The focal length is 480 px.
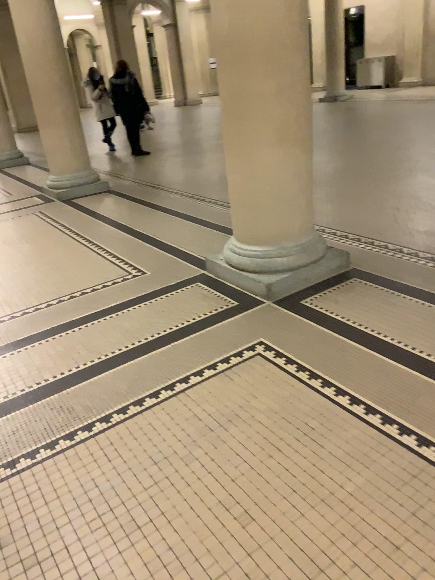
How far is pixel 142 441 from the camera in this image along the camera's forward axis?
1.94 metres

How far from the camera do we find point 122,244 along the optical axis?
14.1ft

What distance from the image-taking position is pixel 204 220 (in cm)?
468

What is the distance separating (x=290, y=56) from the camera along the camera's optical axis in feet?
8.66

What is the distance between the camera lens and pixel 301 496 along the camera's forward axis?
1.61 metres

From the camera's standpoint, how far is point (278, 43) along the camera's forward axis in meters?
2.60

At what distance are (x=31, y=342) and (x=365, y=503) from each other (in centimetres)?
203

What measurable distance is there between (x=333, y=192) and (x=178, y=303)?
8.46ft

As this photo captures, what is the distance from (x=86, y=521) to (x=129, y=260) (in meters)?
2.49

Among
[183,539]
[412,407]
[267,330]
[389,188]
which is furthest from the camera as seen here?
[389,188]

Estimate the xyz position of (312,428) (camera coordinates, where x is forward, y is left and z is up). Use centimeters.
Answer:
(190, -38, -57)

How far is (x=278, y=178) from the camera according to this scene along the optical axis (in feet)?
9.51

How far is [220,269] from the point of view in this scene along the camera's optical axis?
11.4 ft

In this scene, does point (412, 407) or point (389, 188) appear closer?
point (412, 407)

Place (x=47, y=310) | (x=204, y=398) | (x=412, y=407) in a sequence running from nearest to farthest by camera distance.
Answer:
(x=412, y=407) < (x=204, y=398) < (x=47, y=310)

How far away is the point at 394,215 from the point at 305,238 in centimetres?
134

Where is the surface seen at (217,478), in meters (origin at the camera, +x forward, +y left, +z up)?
(1.72, 0.00, -0.70)

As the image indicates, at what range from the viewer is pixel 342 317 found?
2.67 meters

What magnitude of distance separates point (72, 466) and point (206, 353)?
88 cm

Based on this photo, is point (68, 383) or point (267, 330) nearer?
point (68, 383)

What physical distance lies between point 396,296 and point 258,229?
3.05 ft

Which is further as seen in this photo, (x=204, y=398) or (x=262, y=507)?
(x=204, y=398)

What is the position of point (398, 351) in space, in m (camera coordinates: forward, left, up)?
(2.31, -0.88, -0.32)
